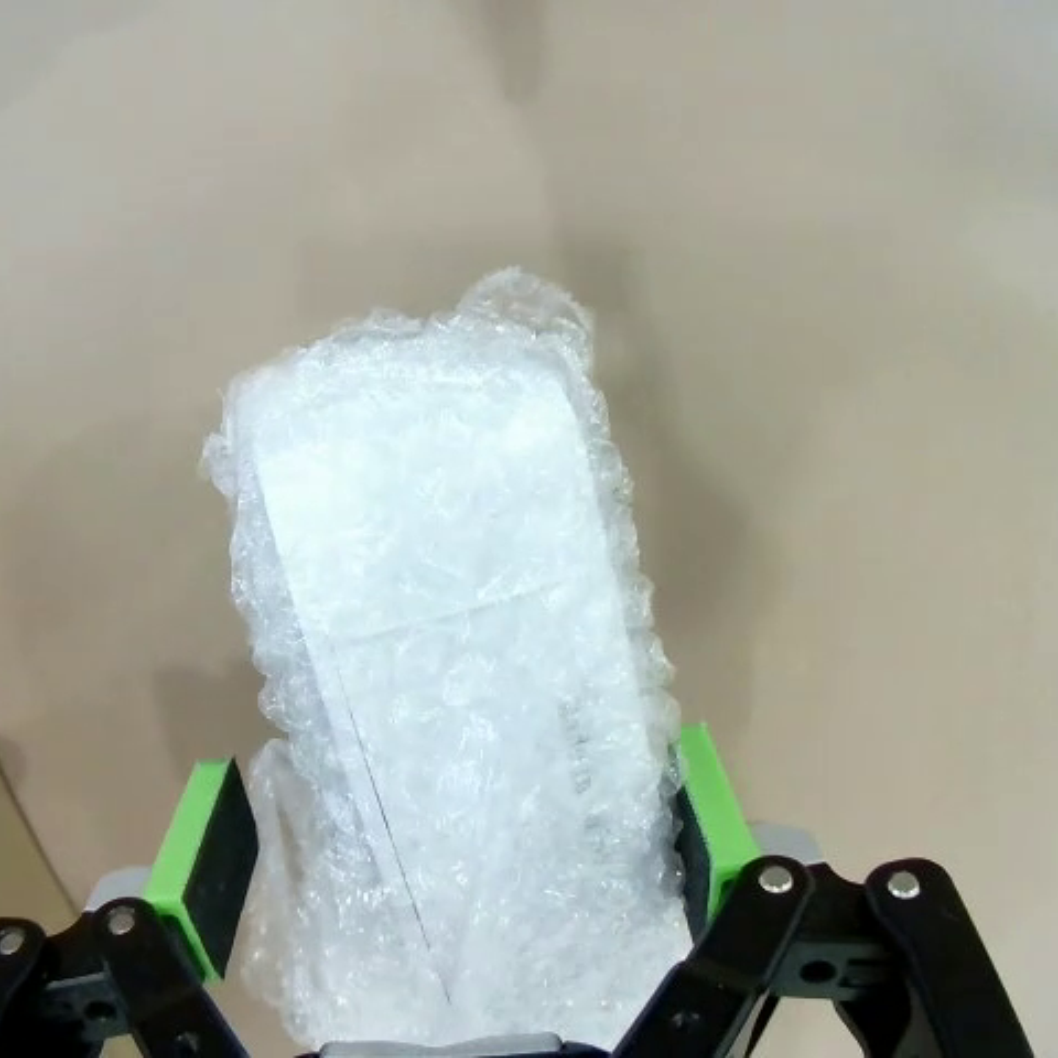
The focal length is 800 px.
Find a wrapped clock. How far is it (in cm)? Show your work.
Position in the image: (435, 664)
Edge pixels: (266, 681), (661, 651)
Apparent span = sqrt((661 - 266)^2 + (681 - 651)^2) = 396 px
Physical span: about 6.1 cm
Distance from the camera = focal length * physical span / apparent span = 800 * 6.1 / 396 = 12.3 cm
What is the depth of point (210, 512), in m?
0.193
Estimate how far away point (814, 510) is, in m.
0.187
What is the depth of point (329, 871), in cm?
11.9
